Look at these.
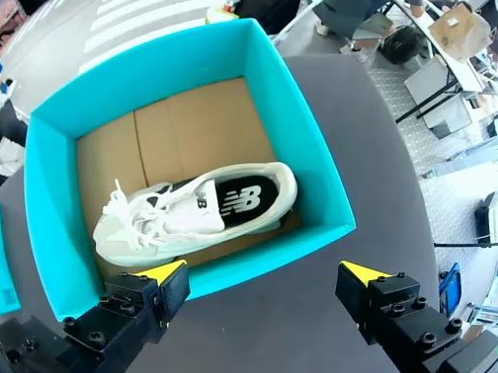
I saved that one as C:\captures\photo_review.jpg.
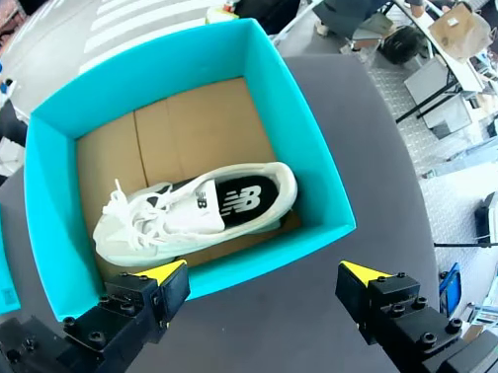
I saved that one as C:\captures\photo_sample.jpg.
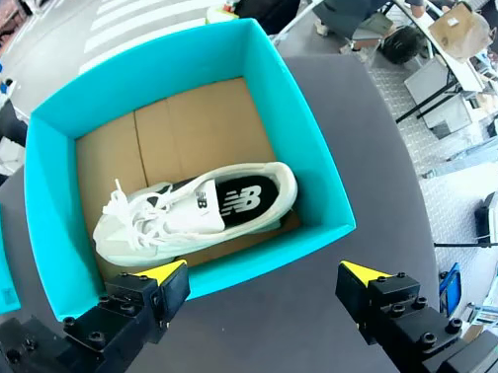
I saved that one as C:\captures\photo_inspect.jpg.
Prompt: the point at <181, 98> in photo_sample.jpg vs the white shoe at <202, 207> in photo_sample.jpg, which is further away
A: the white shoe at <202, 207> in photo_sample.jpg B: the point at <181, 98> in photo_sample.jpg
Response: B

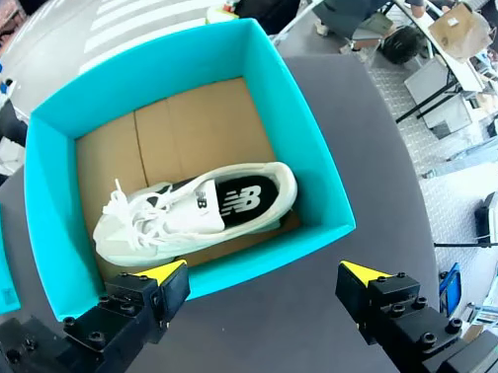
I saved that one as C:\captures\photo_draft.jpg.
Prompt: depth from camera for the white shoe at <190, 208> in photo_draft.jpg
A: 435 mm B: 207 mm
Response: B

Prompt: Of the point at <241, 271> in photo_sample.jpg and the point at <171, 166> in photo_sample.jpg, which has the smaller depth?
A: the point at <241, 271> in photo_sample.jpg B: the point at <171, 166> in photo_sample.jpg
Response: A

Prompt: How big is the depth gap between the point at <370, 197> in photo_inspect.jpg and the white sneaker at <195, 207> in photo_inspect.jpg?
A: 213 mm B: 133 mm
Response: B

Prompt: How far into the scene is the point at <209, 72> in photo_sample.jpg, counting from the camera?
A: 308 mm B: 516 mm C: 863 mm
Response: A

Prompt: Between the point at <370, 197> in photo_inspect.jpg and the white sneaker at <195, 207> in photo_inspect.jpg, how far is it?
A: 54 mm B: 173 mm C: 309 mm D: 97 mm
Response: C

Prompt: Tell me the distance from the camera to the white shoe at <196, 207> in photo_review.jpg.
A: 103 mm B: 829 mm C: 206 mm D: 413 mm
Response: C

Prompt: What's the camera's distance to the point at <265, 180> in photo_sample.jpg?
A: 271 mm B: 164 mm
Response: A

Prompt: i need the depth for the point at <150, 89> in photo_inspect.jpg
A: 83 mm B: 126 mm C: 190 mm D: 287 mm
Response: D

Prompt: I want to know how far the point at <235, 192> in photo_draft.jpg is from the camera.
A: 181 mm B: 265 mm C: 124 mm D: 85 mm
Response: B

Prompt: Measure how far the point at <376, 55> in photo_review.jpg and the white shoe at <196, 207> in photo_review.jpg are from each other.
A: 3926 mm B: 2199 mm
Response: B

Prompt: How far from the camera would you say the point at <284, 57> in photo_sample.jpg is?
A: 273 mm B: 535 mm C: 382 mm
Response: C

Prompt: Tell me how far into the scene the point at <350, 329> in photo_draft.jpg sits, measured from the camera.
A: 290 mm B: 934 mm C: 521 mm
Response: A

